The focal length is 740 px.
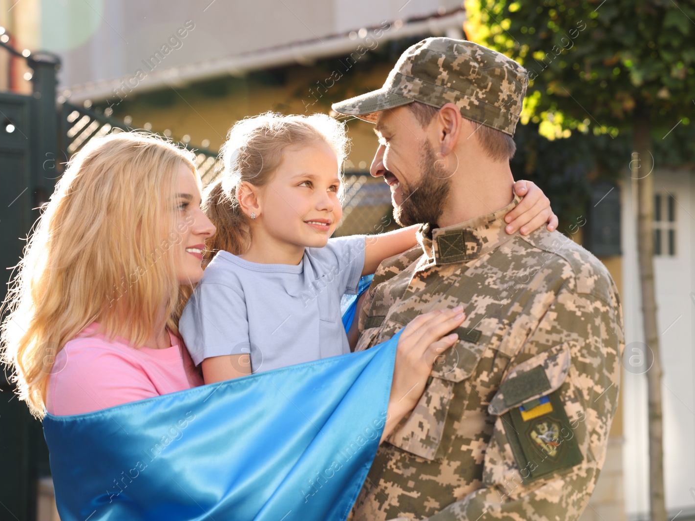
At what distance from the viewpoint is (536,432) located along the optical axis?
1.70m

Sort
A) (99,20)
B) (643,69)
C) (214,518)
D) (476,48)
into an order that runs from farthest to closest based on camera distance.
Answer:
(99,20)
(643,69)
(476,48)
(214,518)

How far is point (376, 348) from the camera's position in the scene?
2.06 meters

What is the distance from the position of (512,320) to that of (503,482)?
405 mm

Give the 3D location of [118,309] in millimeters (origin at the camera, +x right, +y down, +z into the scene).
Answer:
(-665, 142, 2155)

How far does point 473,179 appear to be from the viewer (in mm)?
2175

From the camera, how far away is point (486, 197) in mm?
2181

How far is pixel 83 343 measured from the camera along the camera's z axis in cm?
201

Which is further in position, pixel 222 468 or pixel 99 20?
pixel 99 20

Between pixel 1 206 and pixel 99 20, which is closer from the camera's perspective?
pixel 1 206

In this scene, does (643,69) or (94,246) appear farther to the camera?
(643,69)

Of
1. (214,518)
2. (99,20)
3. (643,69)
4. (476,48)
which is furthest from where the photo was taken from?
(99,20)

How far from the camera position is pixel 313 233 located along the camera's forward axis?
2.31 metres

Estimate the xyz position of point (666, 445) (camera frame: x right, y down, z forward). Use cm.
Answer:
(276, 160, 643)

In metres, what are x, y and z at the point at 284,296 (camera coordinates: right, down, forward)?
(-0.20, 0.11, 2.29)

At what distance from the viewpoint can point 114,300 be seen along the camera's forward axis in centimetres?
214

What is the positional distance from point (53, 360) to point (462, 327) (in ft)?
3.68

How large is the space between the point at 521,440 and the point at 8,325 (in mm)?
1589

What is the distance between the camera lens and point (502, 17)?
12.8 feet

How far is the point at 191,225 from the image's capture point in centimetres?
224

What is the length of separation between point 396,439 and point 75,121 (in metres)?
2.85

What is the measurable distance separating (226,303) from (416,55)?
0.92 meters

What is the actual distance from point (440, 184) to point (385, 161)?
182 mm
